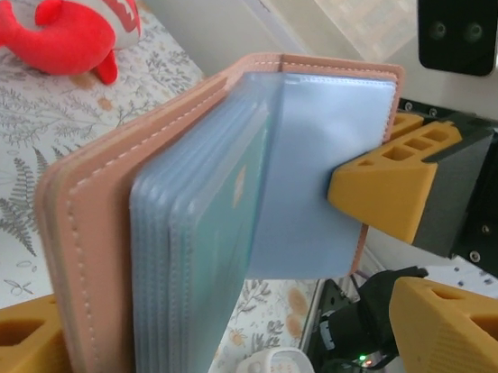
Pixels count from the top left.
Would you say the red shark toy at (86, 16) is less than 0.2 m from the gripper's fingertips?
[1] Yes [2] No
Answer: 2
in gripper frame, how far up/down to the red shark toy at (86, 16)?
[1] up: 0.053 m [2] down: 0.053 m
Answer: 1
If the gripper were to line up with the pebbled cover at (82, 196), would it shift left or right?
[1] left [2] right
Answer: 1
